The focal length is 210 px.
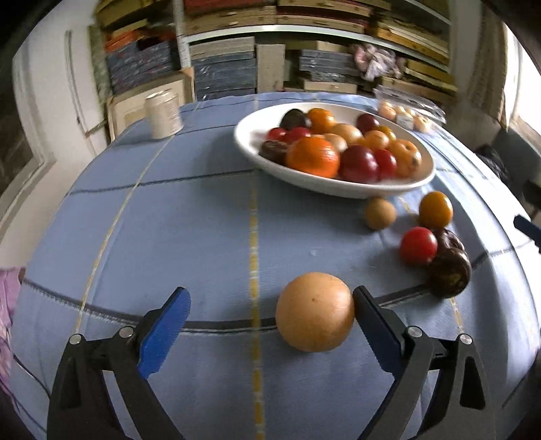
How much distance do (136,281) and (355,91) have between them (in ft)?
4.722

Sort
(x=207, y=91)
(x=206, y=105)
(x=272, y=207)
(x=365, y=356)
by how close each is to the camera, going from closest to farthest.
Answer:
(x=365, y=356) → (x=272, y=207) → (x=206, y=105) → (x=207, y=91)

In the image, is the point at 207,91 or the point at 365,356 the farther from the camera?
the point at 207,91

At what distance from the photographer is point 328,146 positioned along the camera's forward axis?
160 mm

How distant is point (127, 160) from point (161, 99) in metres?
0.120

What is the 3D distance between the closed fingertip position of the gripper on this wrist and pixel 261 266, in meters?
0.020

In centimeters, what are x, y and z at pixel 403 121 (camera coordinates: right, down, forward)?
(28.5, -23.6, 33.7)

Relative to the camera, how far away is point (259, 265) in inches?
5.78

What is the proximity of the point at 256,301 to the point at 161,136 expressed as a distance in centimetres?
34.0

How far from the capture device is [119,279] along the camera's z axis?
0.137 metres

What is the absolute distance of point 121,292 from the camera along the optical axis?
0.130 m

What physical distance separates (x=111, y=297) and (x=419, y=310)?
23.7 centimetres

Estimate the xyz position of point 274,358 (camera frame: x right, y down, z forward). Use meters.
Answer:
(0.002, 0.074, 0.104)

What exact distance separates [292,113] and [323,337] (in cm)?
24.7

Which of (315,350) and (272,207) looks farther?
(272,207)

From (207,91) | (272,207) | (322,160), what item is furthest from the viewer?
(207,91)

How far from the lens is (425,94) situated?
0.875 metres

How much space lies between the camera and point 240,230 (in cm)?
16.9

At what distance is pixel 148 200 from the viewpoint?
0.201m

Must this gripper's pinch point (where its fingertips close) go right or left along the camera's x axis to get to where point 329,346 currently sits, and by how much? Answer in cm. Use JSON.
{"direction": "right", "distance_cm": 2.9}

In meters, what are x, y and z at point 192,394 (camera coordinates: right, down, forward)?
(-0.046, 0.096, 0.087)

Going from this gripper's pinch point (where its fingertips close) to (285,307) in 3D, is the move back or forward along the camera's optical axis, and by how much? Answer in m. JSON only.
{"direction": "back", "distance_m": 0.033}

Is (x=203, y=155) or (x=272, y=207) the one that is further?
(x=203, y=155)

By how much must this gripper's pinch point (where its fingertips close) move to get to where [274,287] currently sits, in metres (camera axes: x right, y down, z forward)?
(0.002, 0.003, 0.005)

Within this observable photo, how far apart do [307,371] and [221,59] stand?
1.383 metres

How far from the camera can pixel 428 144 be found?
30.3cm

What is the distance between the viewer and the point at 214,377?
9.6 centimetres
